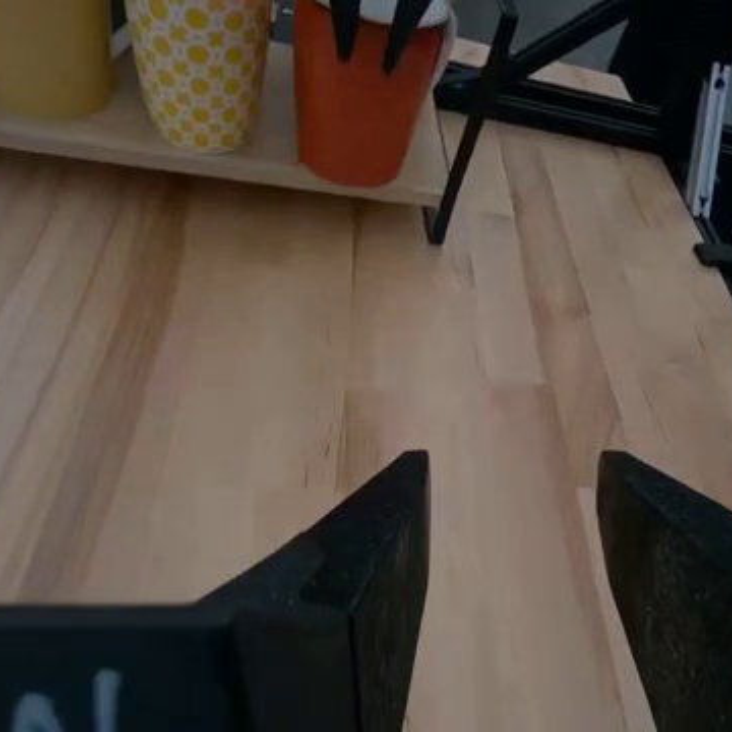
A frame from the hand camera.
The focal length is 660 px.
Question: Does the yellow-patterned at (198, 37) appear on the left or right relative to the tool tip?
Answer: Left.

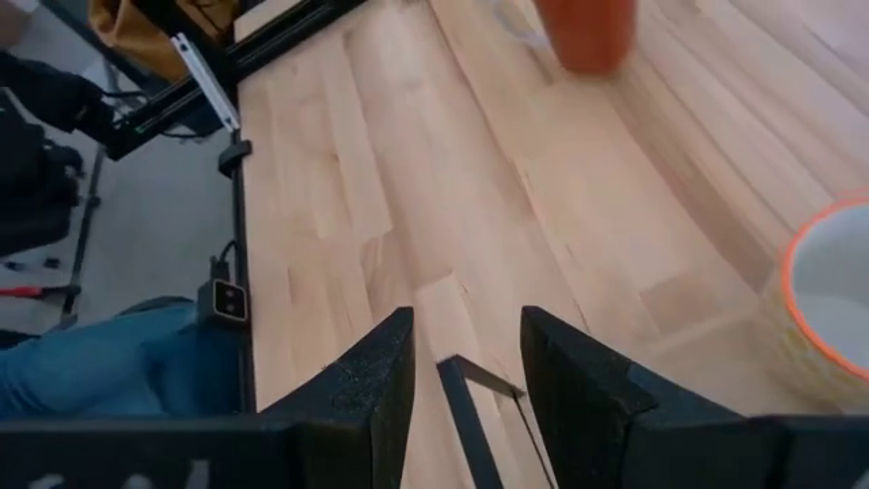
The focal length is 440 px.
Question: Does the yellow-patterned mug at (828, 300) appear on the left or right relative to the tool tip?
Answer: Right.

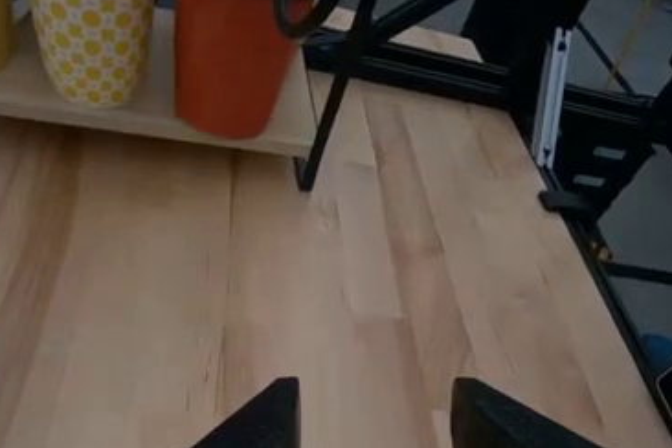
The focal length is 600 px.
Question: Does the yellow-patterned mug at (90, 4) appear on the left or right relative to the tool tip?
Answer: Left.

